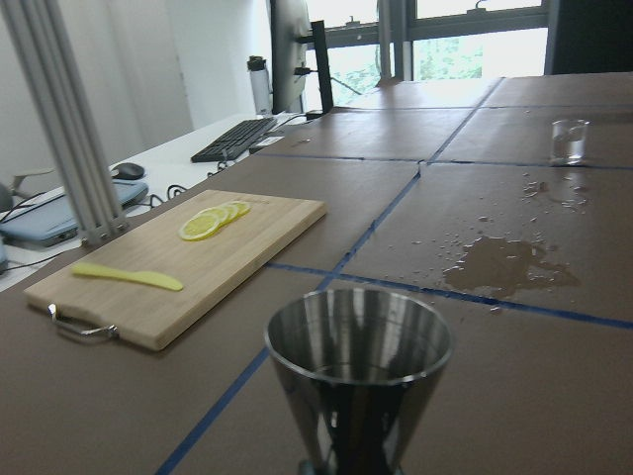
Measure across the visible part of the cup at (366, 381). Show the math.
Physical span: about 6.0 cm
Edges: (281, 381), (436, 381)
Span in pixels = 436 - 281 = 155 px
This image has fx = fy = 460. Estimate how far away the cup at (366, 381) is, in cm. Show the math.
Depth = focal length * physical span / span in pixels = 460 * 6.0 / 155 = 17.8 cm
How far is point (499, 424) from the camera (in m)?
0.32
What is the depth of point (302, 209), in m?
0.67
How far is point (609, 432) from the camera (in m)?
0.30
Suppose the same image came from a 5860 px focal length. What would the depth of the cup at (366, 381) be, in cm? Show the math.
Depth = focal length * physical span / span in pixels = 5860 * 6.0 / 155 = 226.8 cm
